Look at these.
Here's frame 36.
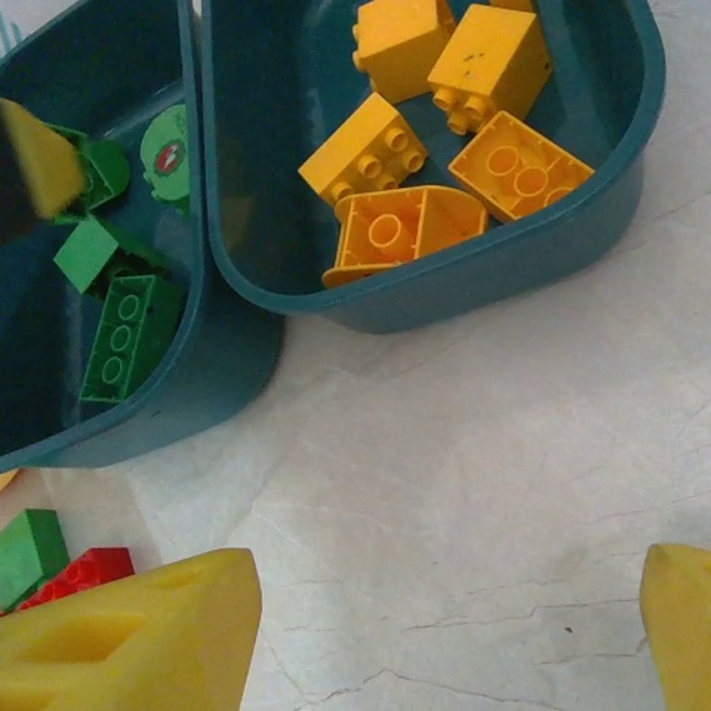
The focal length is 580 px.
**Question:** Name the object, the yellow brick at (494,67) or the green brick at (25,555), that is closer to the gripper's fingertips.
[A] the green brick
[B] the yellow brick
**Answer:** B

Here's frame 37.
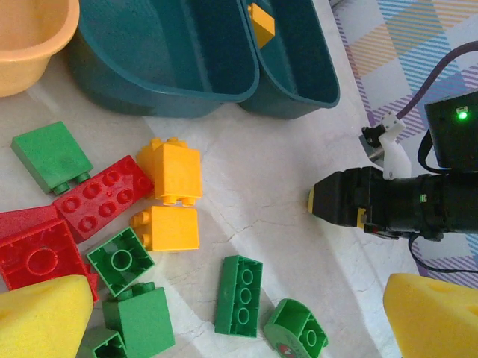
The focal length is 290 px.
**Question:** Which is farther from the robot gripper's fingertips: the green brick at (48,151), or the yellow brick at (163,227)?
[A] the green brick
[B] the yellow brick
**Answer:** A

